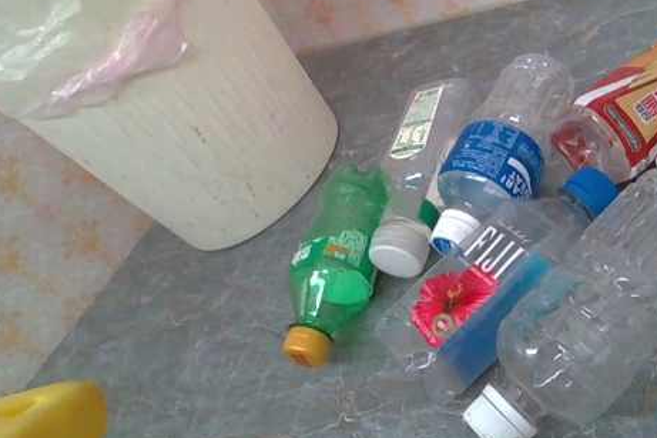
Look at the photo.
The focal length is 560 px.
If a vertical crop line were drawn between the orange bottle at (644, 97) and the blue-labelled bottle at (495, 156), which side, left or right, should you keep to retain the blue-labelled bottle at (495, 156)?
Left.
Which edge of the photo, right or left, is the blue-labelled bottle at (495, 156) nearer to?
Right.
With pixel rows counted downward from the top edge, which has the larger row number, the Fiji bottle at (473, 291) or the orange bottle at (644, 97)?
The Fiji bottle.
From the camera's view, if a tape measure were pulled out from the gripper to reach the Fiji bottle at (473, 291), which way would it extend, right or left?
Right.
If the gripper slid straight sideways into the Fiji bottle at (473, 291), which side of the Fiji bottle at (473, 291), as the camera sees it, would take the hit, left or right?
Left.
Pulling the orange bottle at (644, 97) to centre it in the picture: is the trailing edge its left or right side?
Right.
